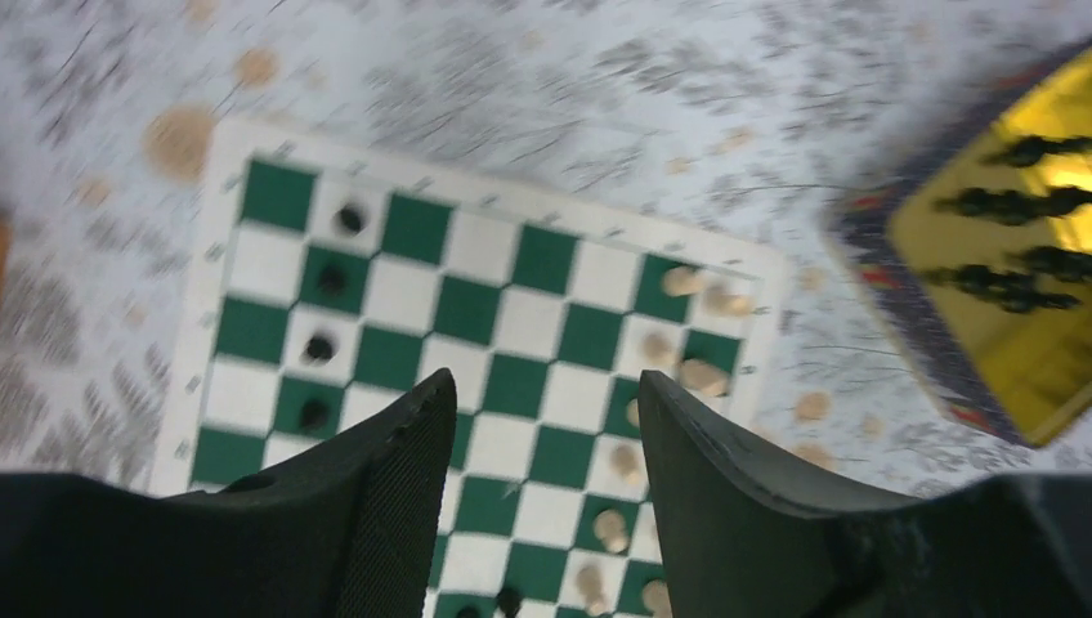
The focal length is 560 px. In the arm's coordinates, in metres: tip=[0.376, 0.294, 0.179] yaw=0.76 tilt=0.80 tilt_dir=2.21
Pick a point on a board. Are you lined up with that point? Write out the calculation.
Board: pixel (498, 283)
Spot straight below the gripper: (515, 322)
Error right in the image ≈ -0.009 m
Error up in the image ≈ 0.022 m
Image right, in the arm's axes = (cos(yaw), sin(yaw)) = (cos(0.76), sin(0.76)) = (0.725, 0.689)
Image up, in the arm's axes = (-sin(yaw), cos(yaw)) = (-0.689, 0.725)
Move = error right × image right + error up × image up = -0.009 × (0.725, 0.689) + 0.022 × (-0.689, 0.725) = (-0.022, 0.010) m
New position = tip + move = (0.376, 0.294) + (-0.022, 0.010) = (0.354, 0.304) m
Distance to move = √((-0.022)² + 0.010²) = 0.024 m
Lined up (within 0.02 m)? 0.024 ≥ 0.02, so no
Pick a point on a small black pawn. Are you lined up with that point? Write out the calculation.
Small black pawn: pixel (350, 215)
Spot straight below the gripper: (515, 322)
Error right in the image ≈ -0.088 m
Error up in the image ≈ 0.060 m
Image right, in the arm's axes = (cos(yaw), sin(yaw)) = (cos(0.76), sin(0.76)) = (0.725, 0.689)
Image up, in the arm's axes = (-sin(yaw), cos(yaw)) = (-0.689, 0.725)
Move = error right × image right + error up × image up = -0.088 × (0.725, 0.689) + 0.060 × (-0.689, 0.725) = (-0.105, -0.017) m
New position = tip + move = (0.376, 0.294) + (-0.105, -0.017) = (0.271, 0.277) m
Distance to move = √((-0.105)² + (-0.017)²) = 0.106 m
Lined up (within 0.02 m)? 0.106 ≥ 0.02, so no
